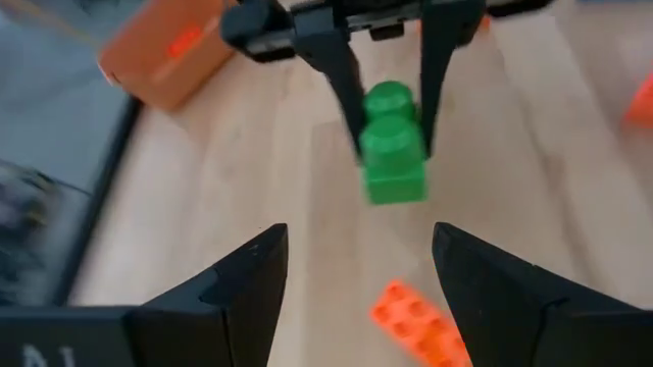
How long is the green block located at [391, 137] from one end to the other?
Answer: close to 2.6 in
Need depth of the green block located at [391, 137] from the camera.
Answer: Somewhere near 5.9 in.
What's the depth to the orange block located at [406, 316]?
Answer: Looks like 8.1 in.
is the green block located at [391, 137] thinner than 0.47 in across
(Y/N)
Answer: N
